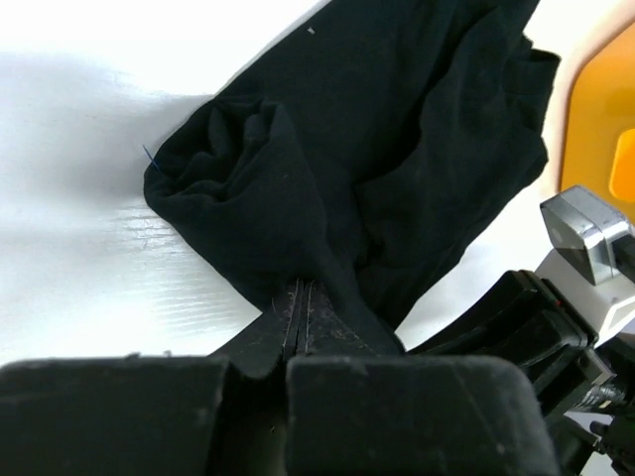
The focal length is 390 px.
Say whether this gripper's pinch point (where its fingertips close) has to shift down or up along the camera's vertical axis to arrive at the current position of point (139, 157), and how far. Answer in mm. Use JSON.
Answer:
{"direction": "up", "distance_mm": 55}

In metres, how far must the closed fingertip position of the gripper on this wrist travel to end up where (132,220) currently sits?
0.090

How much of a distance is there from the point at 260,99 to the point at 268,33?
34 mm

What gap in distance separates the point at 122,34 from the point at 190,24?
2.9 centimetres

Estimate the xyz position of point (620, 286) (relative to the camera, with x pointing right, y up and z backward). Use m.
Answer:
(0.160, -0.023, -0.205)

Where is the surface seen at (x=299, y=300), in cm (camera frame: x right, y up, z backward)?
(-0.6, -1.7, -11.7)

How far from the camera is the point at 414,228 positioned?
271 millimetres

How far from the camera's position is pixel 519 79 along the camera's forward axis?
0.307 metres

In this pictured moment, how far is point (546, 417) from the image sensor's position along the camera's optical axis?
22.6cm

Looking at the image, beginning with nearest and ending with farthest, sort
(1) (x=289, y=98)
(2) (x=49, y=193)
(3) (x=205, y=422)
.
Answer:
(3) (x=205, y=422) < (2) (x=49, y=193) < (1) (x=289, y=98)

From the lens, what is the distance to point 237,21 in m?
0.176

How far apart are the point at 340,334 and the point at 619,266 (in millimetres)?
190

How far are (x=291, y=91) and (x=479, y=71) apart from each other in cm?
14.8

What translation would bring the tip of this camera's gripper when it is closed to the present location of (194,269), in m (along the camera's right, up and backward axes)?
(-0.061, 0.002, -0.058)

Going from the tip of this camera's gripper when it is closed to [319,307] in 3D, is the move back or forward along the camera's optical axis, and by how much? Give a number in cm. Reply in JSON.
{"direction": "back", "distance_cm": 3.9}

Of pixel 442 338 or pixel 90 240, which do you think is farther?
pixel 442 338

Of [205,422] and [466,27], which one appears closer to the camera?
[205,422]

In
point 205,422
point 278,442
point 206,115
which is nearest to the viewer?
point 205,422

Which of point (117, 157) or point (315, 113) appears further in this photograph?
point (315, 113)

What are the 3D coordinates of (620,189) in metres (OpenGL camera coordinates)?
(0.318, 0.057, -0.407)

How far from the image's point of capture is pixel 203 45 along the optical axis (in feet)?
0.561

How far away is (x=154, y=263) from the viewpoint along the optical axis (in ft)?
0.632

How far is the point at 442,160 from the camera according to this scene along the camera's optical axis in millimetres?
266

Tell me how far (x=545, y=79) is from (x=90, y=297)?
1.179 feet

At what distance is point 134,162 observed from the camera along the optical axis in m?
0.171

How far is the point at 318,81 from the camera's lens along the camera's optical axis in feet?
0.680

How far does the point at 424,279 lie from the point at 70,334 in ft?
0.796
